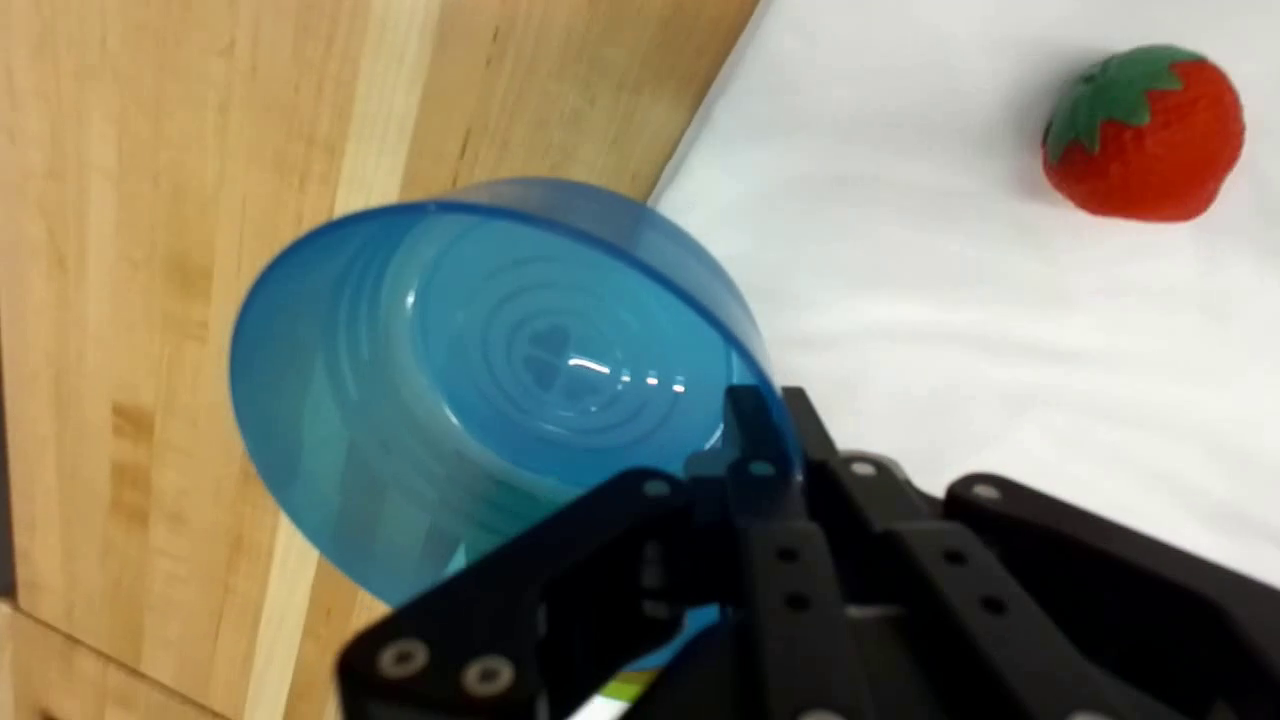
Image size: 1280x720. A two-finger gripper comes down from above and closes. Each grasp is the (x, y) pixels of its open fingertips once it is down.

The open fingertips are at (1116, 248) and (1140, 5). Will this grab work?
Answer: Yes

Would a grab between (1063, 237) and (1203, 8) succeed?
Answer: Yes

